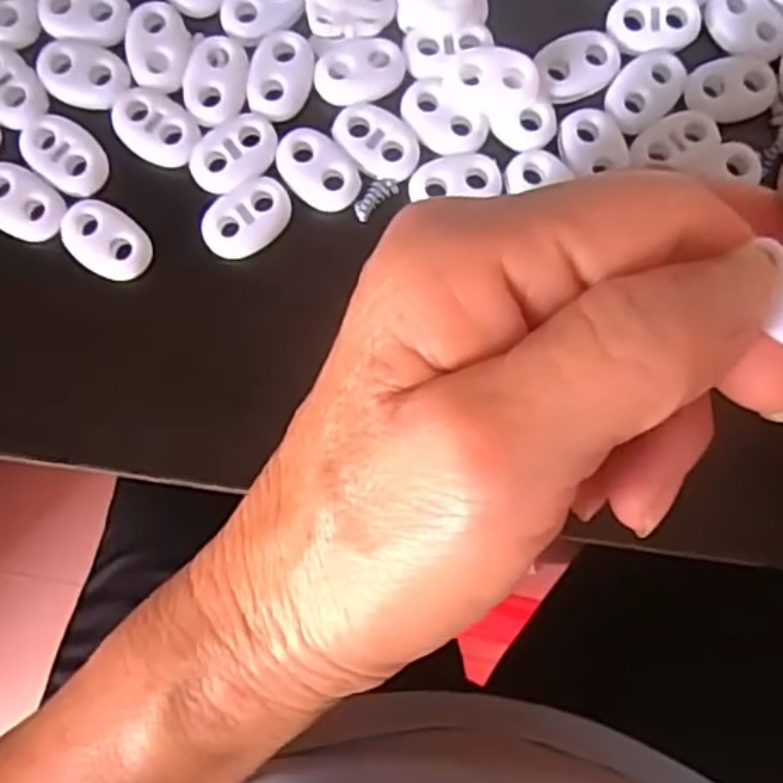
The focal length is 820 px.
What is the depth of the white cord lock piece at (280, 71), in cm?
20.1
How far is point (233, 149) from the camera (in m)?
0.199
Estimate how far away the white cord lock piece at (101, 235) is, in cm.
19.7
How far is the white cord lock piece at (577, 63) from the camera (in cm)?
20.5
